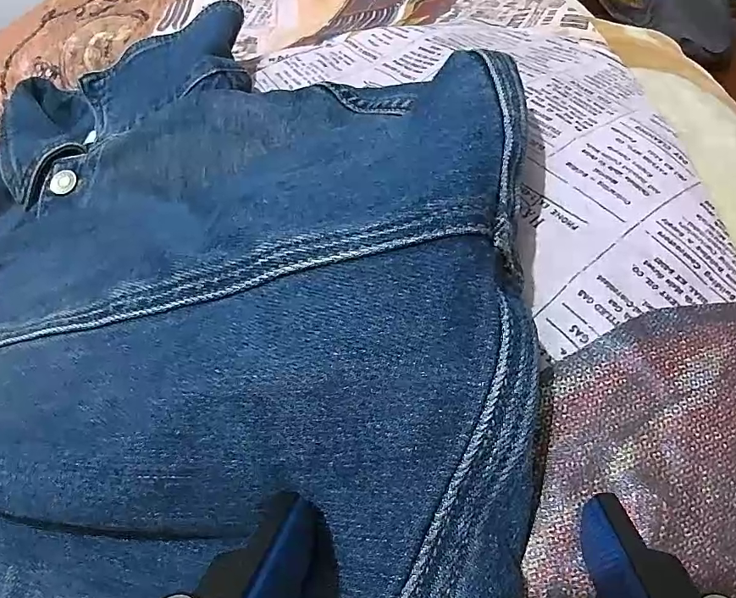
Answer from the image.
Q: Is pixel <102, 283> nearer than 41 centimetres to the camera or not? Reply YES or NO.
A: YES.
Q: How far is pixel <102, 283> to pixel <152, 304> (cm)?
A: Close to 3.7 centimetres.
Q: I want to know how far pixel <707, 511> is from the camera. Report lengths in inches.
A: It's about 3.9 inches away.
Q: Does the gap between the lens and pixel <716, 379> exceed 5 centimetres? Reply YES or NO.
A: YES.
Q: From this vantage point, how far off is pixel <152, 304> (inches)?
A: Somewhere near 6.5 inches.
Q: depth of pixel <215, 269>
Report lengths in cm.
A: Pixel <215, 269> sits about 16.4 centimetres away.
